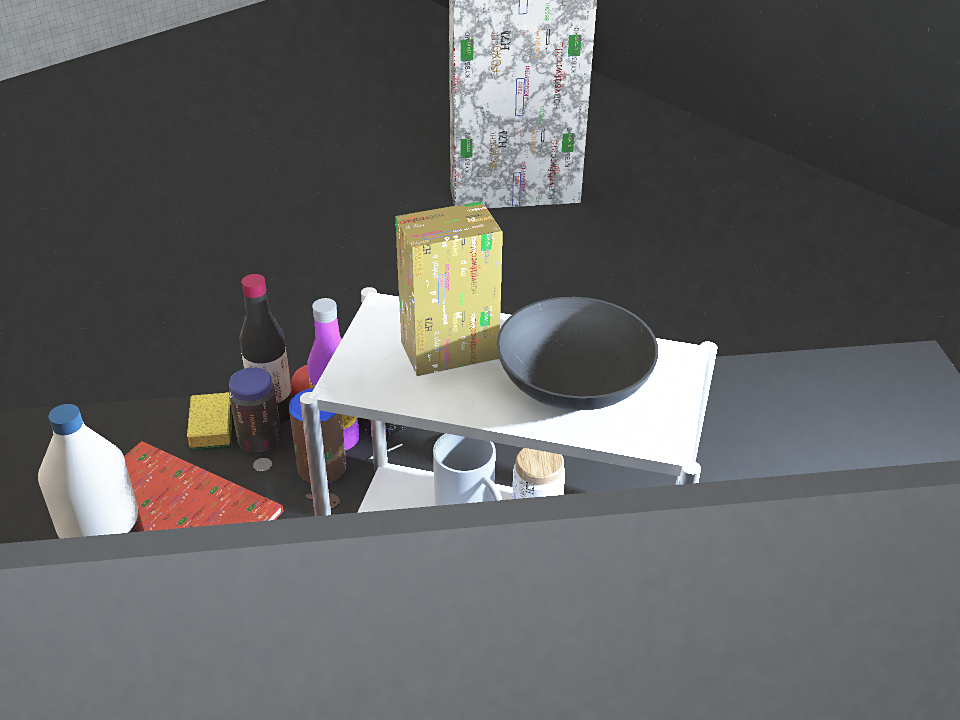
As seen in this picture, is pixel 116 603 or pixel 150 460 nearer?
pixel 116 603

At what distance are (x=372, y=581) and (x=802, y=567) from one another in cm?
28.5

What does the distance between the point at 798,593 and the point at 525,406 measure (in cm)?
44.0

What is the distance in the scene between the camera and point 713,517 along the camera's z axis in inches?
26.58

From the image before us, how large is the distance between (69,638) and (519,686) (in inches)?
11.97

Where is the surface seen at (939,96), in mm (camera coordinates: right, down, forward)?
(1339, -768, 3149)

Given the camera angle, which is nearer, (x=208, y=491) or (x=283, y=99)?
(x=208, y=491)

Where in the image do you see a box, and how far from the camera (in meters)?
[449, 286], 1.102 meters

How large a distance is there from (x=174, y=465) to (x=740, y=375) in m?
0.833

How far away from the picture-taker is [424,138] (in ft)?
12.124

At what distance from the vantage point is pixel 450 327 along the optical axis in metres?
1.136

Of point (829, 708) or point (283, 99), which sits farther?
point (283, 99)

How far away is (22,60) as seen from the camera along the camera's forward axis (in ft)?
13.207

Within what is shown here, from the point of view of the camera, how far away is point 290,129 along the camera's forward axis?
3736mm

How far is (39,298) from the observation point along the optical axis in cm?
296.9

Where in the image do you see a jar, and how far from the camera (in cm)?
[254, 409], 143.7 cm

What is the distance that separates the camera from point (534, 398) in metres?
1.098

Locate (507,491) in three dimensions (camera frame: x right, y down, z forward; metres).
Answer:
(0.036, 0.173, 1.422)

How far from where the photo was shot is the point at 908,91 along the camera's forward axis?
3213mm
